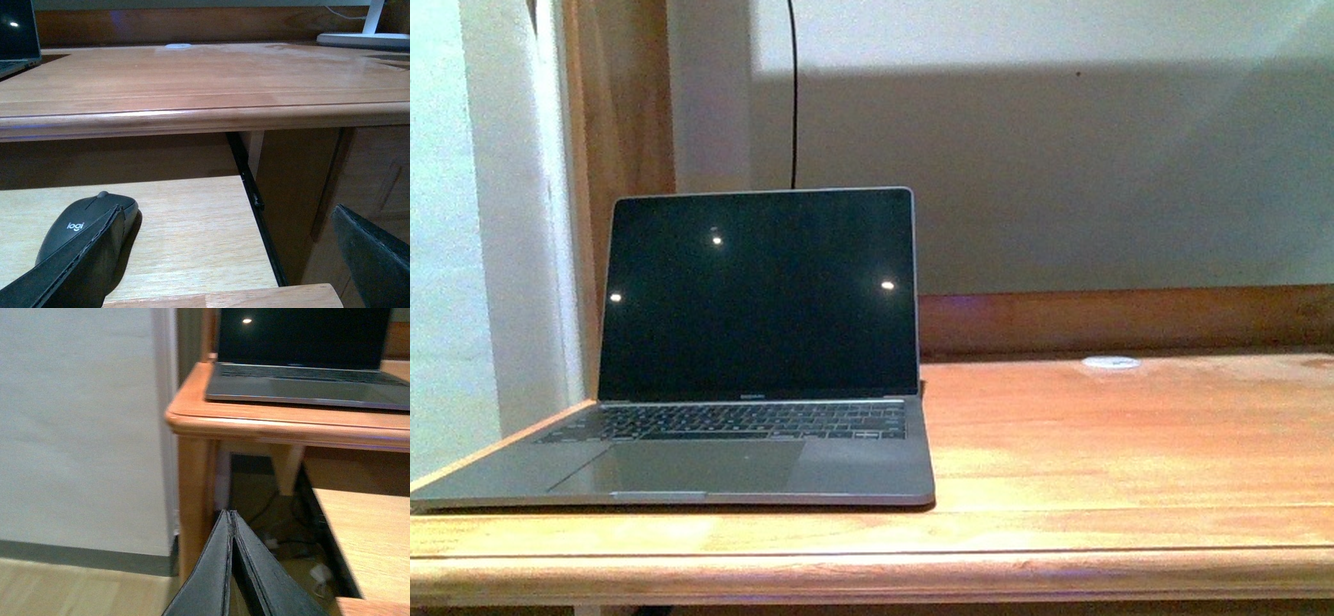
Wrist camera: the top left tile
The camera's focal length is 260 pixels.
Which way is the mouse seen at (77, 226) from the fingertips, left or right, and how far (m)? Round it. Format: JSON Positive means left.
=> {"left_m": 0.10}
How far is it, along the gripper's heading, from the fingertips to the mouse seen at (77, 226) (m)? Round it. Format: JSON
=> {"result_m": 0.05}
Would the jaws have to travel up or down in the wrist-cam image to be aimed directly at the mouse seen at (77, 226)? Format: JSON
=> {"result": "down"}
